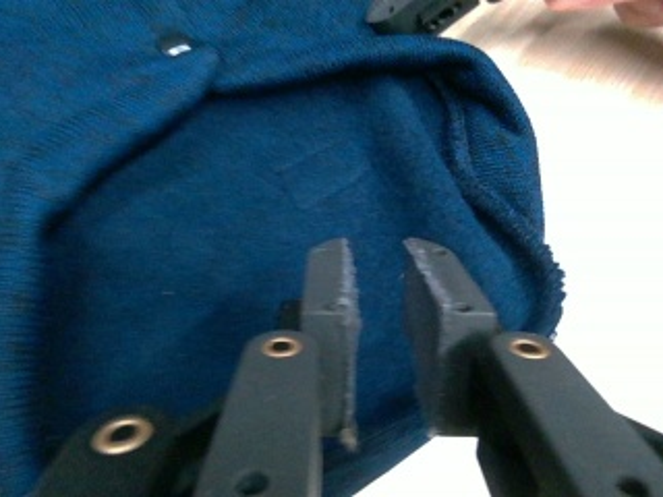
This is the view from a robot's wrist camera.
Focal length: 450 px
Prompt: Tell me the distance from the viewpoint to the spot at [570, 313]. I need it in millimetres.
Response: 164

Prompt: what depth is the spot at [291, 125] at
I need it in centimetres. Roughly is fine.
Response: 17

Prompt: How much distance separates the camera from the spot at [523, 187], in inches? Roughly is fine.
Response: 6

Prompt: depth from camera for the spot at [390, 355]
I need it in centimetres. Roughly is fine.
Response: 13

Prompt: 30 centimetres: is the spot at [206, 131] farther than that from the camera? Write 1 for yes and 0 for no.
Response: 0

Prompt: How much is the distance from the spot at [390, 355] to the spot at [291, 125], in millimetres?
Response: 94

